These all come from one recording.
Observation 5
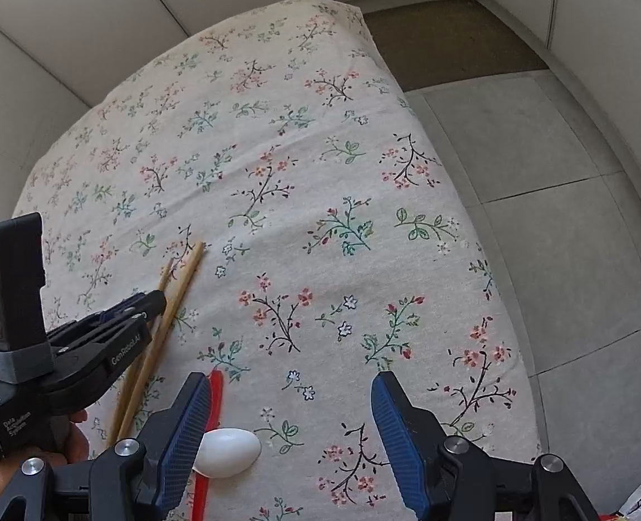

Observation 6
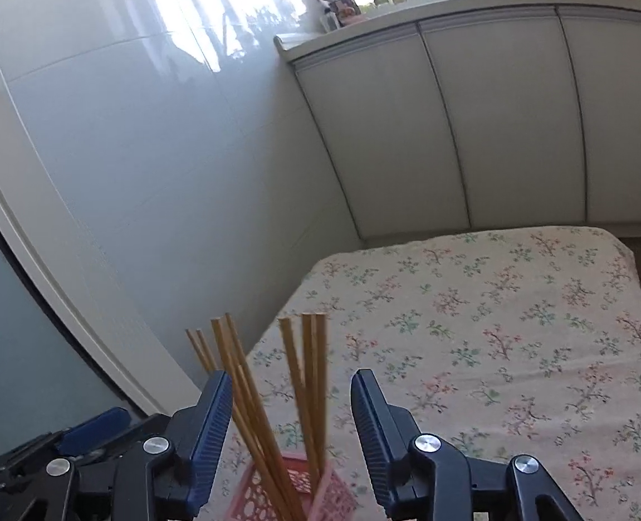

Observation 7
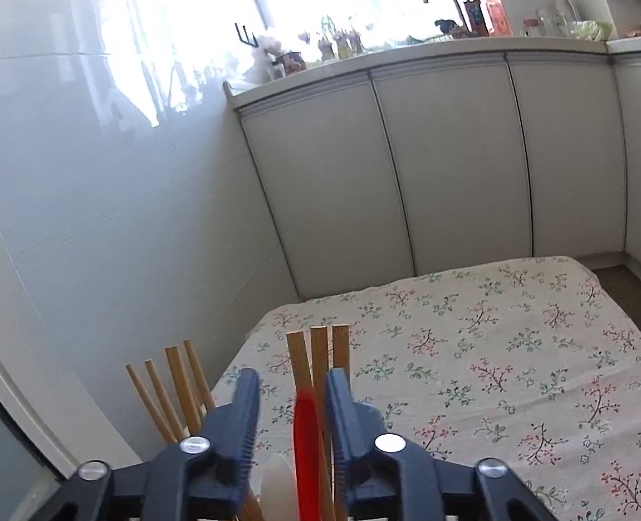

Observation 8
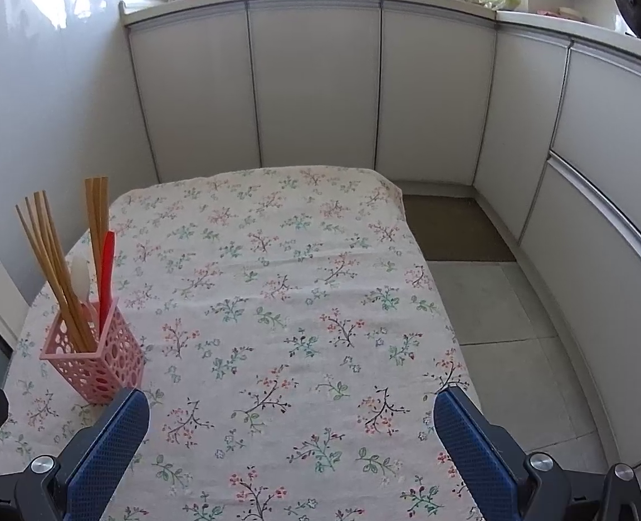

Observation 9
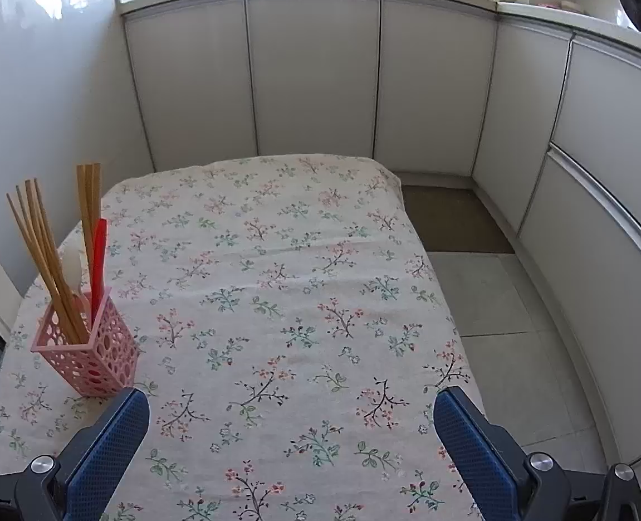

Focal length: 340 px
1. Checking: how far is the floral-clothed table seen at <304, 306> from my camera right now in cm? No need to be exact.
about 41cm
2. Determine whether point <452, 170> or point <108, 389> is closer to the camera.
point <108, 389>
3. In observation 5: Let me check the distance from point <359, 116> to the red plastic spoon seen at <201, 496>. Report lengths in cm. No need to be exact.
about 33cm
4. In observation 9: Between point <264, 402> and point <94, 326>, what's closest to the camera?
point <94, 326>
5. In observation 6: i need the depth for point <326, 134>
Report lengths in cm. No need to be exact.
about 104cm
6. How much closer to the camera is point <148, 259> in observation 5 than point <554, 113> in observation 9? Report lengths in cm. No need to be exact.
39cm
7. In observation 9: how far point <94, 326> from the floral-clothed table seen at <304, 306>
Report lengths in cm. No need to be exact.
about 24cm
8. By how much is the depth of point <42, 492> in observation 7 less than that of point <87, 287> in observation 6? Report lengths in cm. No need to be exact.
14cm
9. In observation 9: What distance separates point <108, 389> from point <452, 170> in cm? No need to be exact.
about 126cm
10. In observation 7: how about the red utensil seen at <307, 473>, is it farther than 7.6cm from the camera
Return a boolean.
true
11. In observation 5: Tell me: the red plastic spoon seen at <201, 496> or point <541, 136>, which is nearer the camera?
the red plastic spoon seen at <201, 496>
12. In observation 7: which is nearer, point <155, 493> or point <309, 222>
point <155, 493>
